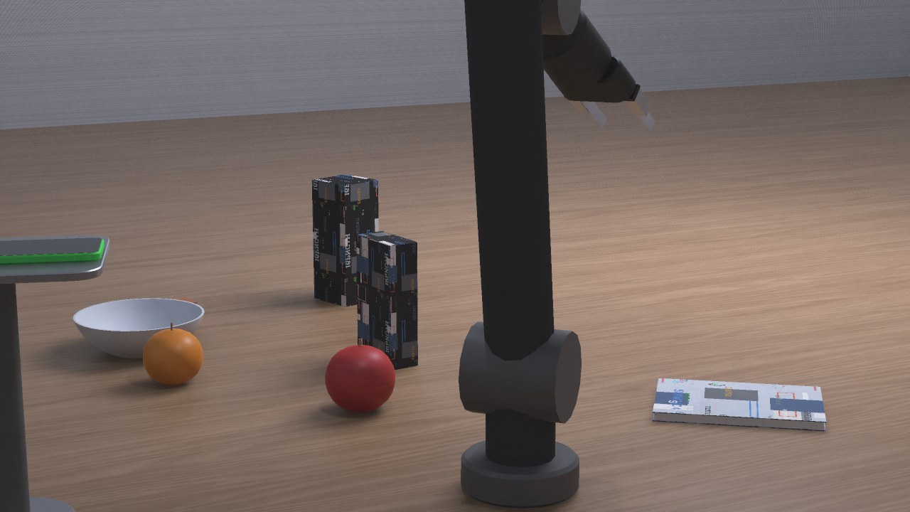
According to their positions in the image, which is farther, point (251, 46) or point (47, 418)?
point (251, 46)

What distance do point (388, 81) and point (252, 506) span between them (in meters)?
3.242

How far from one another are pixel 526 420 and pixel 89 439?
1.698 ft

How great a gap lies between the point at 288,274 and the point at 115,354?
1.720ft

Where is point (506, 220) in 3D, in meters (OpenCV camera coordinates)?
(0.048, -0.033, 1.414)

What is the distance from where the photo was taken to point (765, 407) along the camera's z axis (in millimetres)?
1750

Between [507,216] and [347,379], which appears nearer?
[507,216]

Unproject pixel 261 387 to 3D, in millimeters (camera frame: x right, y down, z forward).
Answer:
(-239, 163, 1862)

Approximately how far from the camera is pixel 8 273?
1.311 meters

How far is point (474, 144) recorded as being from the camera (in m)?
1.410

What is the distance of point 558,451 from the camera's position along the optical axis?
5.051 ft

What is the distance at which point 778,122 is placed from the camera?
4.288 meters

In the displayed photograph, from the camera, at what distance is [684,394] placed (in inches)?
70.88

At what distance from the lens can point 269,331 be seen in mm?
2120

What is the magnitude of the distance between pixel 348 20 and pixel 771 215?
194.8 centimetres

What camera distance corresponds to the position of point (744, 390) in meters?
1.817

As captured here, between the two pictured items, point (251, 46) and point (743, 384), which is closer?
point (743, 384)

